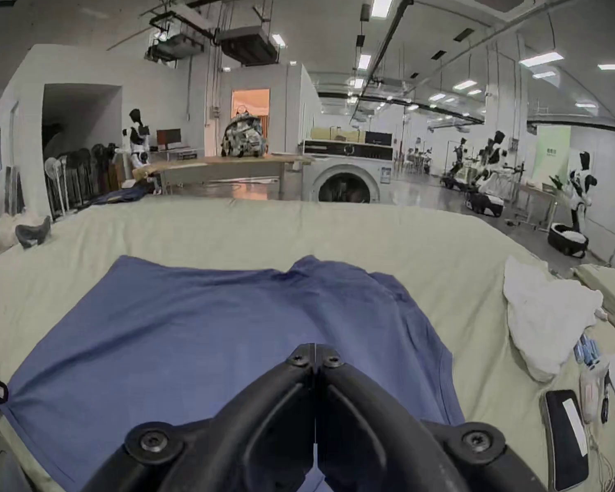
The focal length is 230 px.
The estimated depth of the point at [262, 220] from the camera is 75 cm.
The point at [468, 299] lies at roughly 38 cm from the camera.
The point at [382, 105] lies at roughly 657 cm from the camera.
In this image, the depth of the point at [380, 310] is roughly 34 cm.
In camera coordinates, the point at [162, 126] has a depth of 455 cm.
